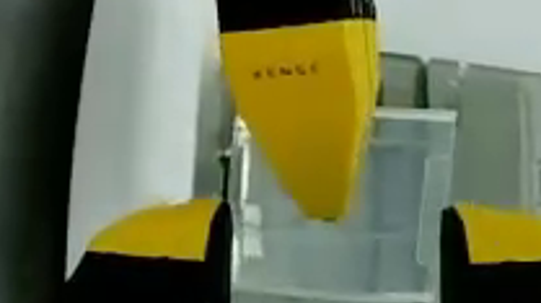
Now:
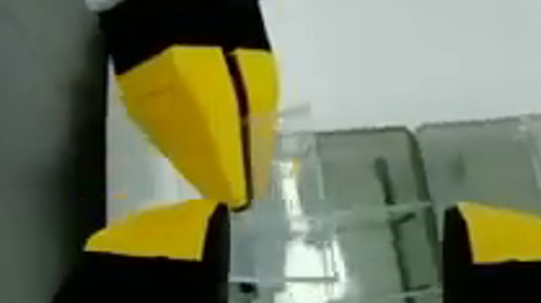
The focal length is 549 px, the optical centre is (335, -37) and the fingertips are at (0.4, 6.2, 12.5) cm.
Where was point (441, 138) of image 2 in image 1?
[446, 76]
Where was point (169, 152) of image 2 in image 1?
[270, 135]
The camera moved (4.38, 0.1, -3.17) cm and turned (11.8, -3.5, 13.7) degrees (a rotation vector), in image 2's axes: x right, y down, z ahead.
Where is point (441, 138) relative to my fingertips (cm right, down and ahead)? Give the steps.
Match in image 1: (446, 76)
Lens distortion: small
Without the rotation = (446, 76) rotated by (-11.8, 3.5, -13.7) degrees = (529, 166)
Shift in x = 529 - 441 = 88 px
Pixels from centre = 529 - 335 = 194 px
Depth = (focal length * move right - pixels from centre * move ahead) / shift = (549 * 4.38 - 194 * (-3.17)) / 88 = (2404.62 - (-614.98)) / 88 = 3019.6 / 88 = 34.3 cm
Right of the camera: about 6.9 cm
Down from the camera: about 11.5 cm
From the fingertips = (right, down, depth) - fingertips = (6.9, 11.5, 34.3) - (0.4, 6.2, 12.5) = (6.5, 5.3, 21.8) cm
Between the fingers? no
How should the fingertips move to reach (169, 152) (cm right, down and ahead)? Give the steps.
Match in image 1: (270, 135)
Lens distortion: noticeable, but triangulation still works here
Without the rotation = (270, 135) rotated by (-11.8, 3.5, -13.7) degrees = (360, 276)
Shift in x = 360 - 169 = 191 px
Pixels from centre = 360 - 335 = 25 px
Depth = (focal length * move right - pixels from centre * move ahead) / shift = (549 * 4.38 - 25 * (-3.17)) / 191 = (2404.62 - (-79.25)) / 191 = 2483.87 / 191 = 13.0 cm
Right of the camera: about -4.3 cm
Down from the camera: about 4.8 cm
From the fingertips = (right, down, depth) - fingertips = (-4.3, 4.8, 13.0) - (0.4, 6.2, 12.5) = (-4.7, -1.4, 0.5) cm
Between the fingers? maybe
